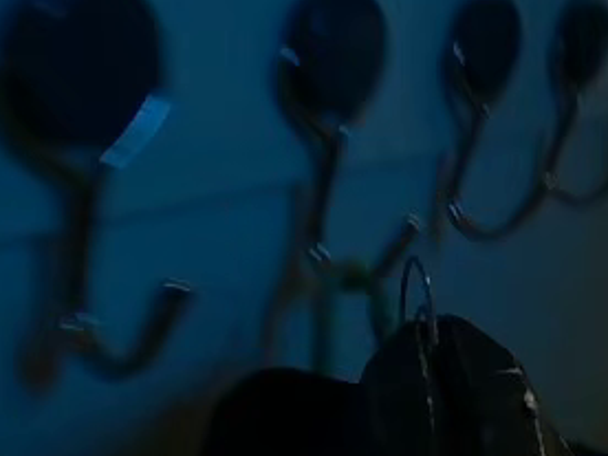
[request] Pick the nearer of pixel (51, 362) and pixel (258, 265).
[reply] pixel (51, 362)
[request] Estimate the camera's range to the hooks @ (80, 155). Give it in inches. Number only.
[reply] 4.3
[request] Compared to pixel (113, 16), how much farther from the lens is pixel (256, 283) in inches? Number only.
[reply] 1.5
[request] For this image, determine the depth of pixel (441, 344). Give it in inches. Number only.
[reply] 3.8
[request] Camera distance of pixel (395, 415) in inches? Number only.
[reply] 3.3
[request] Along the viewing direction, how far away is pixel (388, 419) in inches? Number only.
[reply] 3.3
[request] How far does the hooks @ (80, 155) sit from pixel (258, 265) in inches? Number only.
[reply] 1.7
